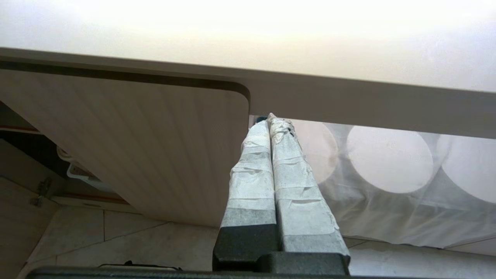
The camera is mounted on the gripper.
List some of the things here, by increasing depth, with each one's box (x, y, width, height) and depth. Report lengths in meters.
- white wooden cabinet door: [0, 65, 249, 161]; 0.442 m
- white plastic basket: [67, 163, 47, 30]; 0.892 m

